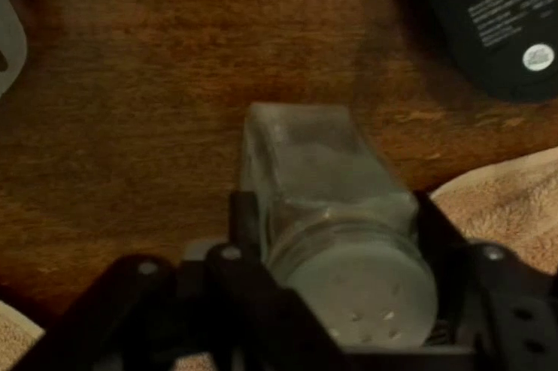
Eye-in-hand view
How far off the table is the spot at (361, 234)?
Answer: ~13 cm
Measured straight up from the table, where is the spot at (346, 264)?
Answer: ~14 cm
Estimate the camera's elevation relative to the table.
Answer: ~25 cm
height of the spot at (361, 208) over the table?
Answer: ~12 cm
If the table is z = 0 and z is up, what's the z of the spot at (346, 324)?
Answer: ~14 cm
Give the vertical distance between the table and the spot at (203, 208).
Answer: ~0 cm
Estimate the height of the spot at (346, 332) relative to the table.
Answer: ~14 cm
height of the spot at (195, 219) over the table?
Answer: ~0 cm
